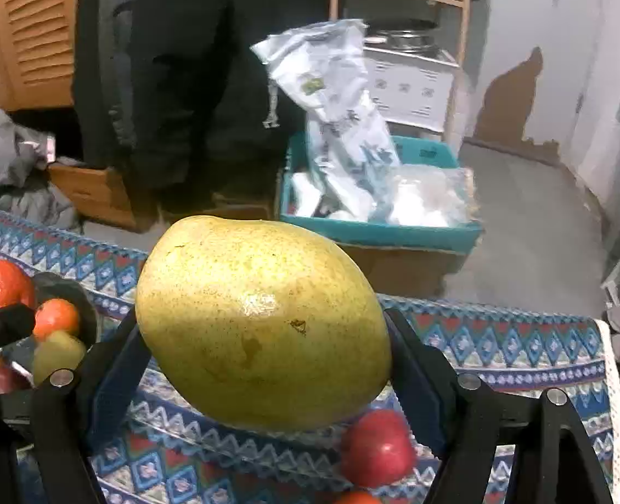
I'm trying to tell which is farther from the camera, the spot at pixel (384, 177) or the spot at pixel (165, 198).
the spot at pixel (165, 198)
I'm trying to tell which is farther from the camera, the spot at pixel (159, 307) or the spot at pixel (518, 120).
the spot at pixel (518, 120)
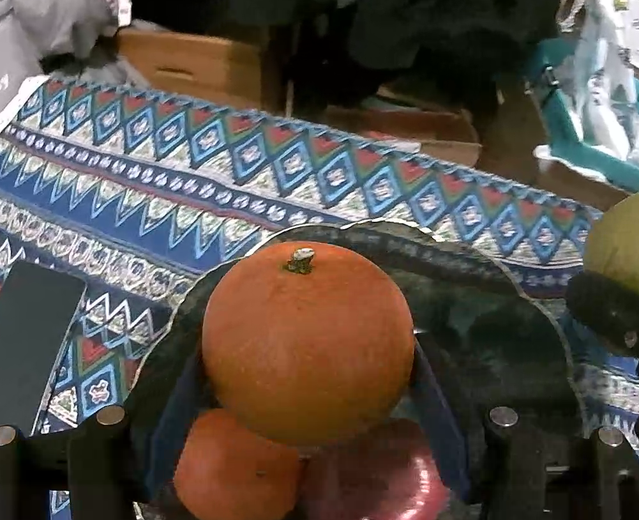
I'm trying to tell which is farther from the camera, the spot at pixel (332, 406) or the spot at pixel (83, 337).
the spot at pixel (83, 337)
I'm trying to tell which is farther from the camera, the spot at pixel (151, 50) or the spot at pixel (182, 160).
the spot at pixel (151, 50)
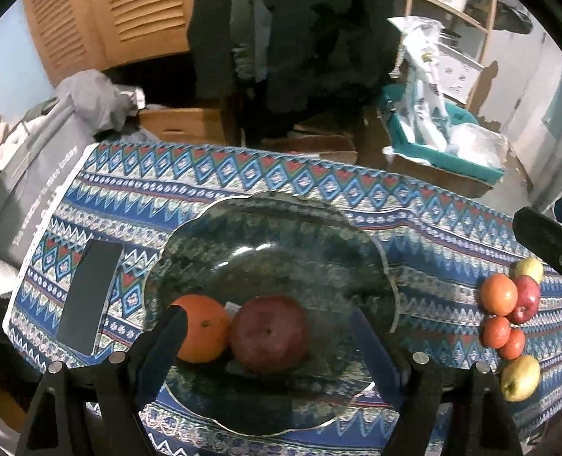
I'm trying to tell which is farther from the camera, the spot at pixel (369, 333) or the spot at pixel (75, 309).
the spot at pixel (75, 309)
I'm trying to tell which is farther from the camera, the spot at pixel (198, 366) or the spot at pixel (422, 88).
the spot at pixel (422, 88)
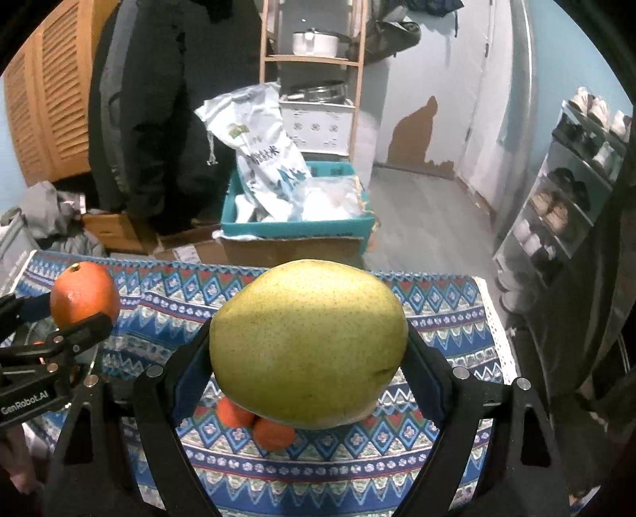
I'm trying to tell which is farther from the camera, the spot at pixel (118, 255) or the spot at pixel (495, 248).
the spot at pixel (495, 248)
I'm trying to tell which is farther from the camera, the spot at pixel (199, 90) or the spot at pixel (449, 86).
the spot at pixel (449, 86)
